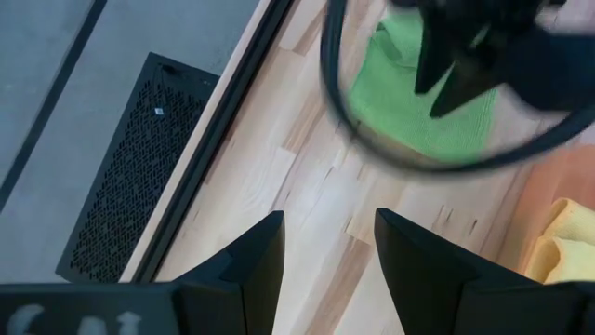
### Who's closer to the camera, the spot at pixel (x=244, y=274) or the spot at pixel (x=295, y=183)? Reply in plain English.
Should be the spot at pixel (x=244, y=274).

### please estimate depth for the spot at pixel (x=279, y=83)
Reply in plain English.
The depth is 15.1 in.

### In the actual world, the spot at pixel (x=279, y=83) is how far from the spot at pixel (x=91, y=24)? Reply in plain English.
Just about 65.1 in.

